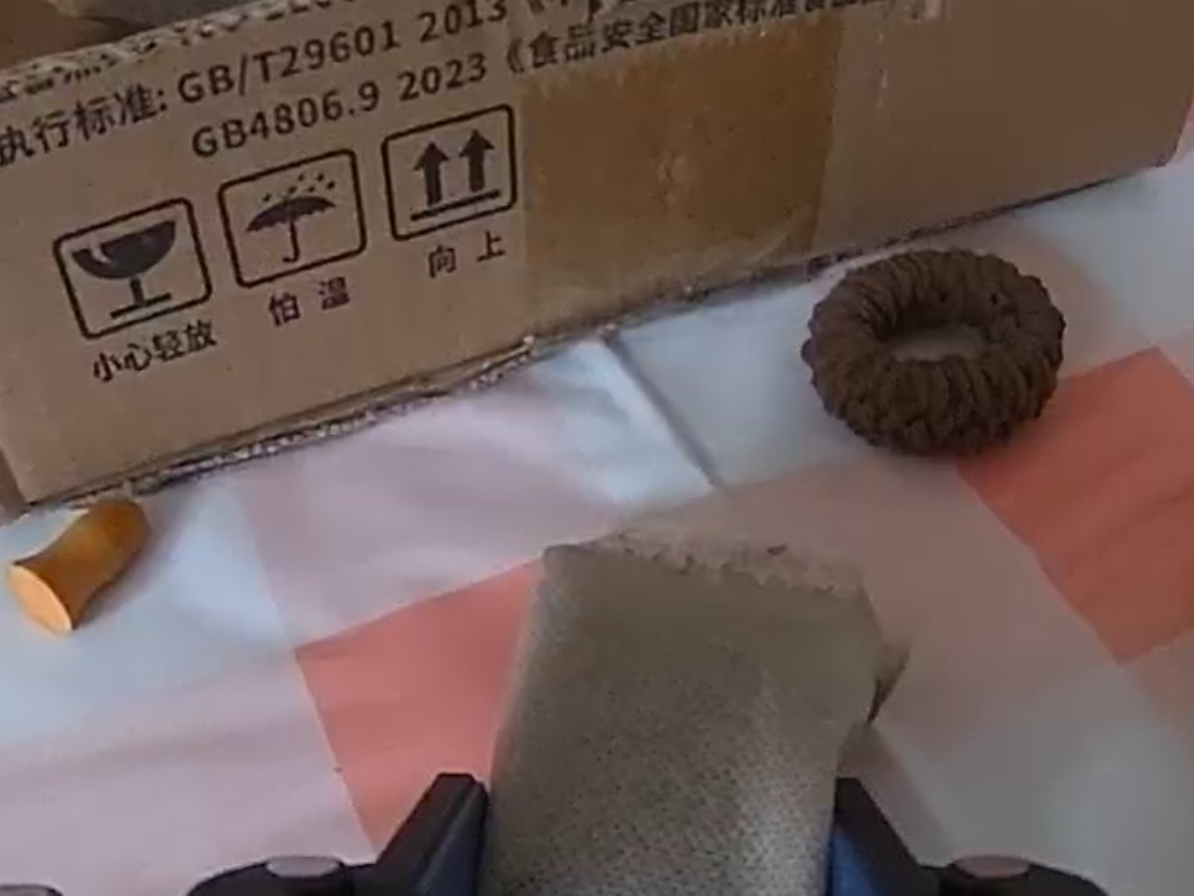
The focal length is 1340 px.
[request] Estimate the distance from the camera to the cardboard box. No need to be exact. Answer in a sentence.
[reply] Measured from the camera, the cardboard box is 18 centimetres away.
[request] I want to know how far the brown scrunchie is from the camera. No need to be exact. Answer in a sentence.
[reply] The z-distance from the camera to the brown scrunchie is 21 centimetres.
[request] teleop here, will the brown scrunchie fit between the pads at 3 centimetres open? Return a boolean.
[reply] False
